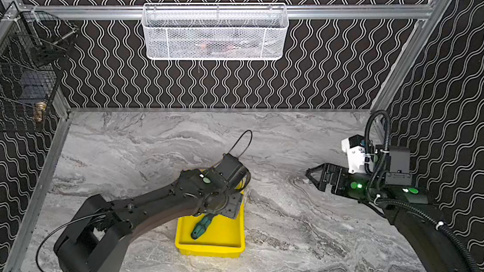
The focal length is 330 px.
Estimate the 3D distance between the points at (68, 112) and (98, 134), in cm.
19.2
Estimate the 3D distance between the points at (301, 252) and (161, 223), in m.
0.500
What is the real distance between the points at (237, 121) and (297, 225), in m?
0.432
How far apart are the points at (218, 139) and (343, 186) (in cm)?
49.6
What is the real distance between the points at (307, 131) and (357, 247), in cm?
42.8
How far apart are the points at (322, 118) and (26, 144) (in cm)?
101.2
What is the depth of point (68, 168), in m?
1.072
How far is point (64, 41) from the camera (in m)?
0.941
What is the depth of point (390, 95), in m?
1.174
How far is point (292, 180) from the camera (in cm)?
104.2
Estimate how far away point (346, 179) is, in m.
0.740
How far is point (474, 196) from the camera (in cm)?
80.1
